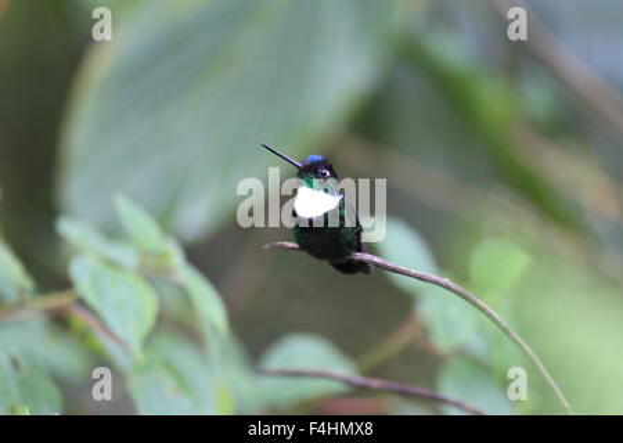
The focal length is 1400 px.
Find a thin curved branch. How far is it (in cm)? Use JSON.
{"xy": [458, 294], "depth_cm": 78.6}
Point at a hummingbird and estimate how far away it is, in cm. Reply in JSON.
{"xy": [324, 209], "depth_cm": 87.7}
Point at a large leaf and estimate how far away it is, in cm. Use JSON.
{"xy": [116, 299], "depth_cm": 108.3}
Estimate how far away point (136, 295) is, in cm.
110.2
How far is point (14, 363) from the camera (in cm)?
101.7
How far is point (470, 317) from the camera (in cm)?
118.6
